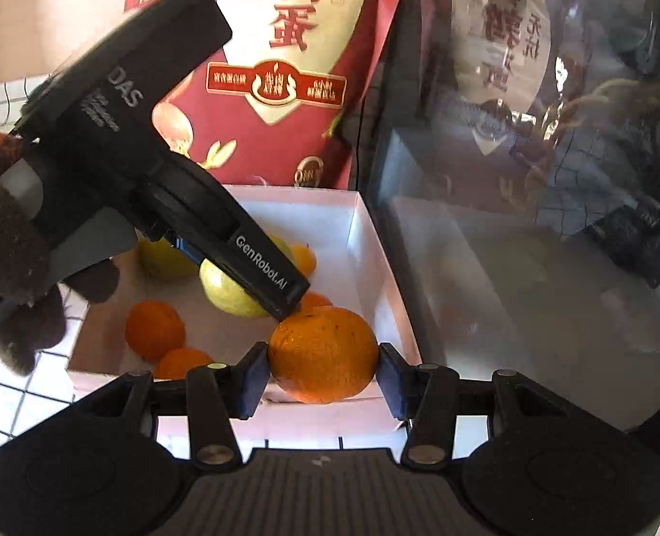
Input: Next: depth of pixel 220,294 minus depth of pixel 497,310.
(A) 4 centimetres (B) 7 centimetres
Output: (B)
Input: Next: depth of pixel 628,229 minus depth of pixel 551,52.
(A) 4 centimetres (B) 3 centimetres
Output: (A)
Input: Next: depth of pixel 282,286 minus depth of pixel 567,522.
(A) 13 centimetres (B) 25 centimetres
Output: (A)
Input: i need the depth for pixel 213,312
(A) 27 centimetres (B) 58 centimetres (C) 264 centimetres (D) 124 centimetres
Output: (A)
Input: Determine the distance from pixel 220,294 to pixel 551,52.
(A) 153 centimetres (B) 46 centimetres (C) 83 centimetres (D) 25 centimetres
Output: (D)
